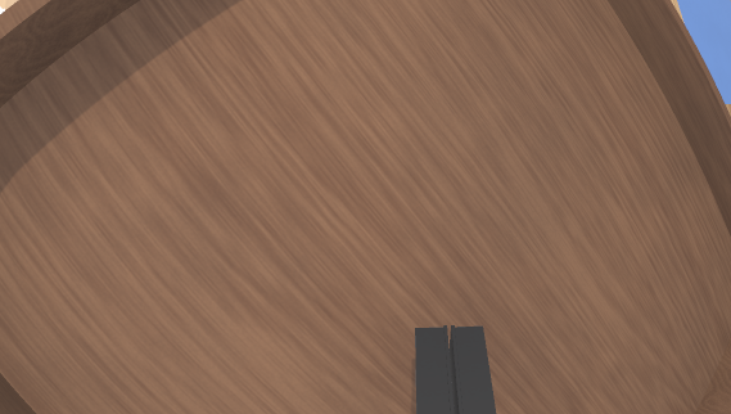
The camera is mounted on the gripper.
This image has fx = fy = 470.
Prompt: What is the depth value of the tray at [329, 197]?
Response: roughly 122 mm

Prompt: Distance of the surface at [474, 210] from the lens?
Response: roughly 138 mm

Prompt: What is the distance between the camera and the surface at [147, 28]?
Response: roughly 107 mm

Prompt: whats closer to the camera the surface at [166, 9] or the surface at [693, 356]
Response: the surface at [166, 9]

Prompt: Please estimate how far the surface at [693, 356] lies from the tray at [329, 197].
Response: roughly 189 mm

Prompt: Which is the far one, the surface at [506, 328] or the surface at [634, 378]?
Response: the surface at [634, 378]

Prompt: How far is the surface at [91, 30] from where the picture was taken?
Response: roughly 100 mm

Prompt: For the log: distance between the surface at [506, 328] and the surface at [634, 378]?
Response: roughly 75 mm

